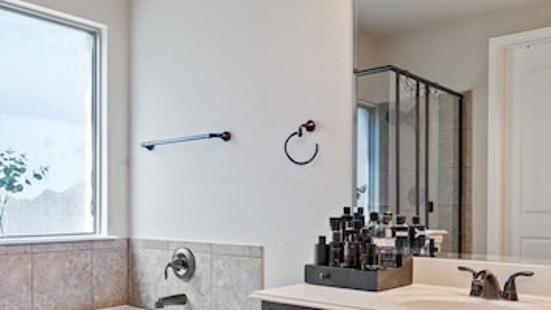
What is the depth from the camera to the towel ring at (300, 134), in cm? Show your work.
Edges: (306, 120), (306, 165)
Physical span across the line of sight ≈ 20.3 cm
Span in the image = 165 − 120 = 45 px
Focal length ≈ 520 px
Depth = focal length × physical span / span in the image = 520 × 20.3 / 45 = 234.6 cm
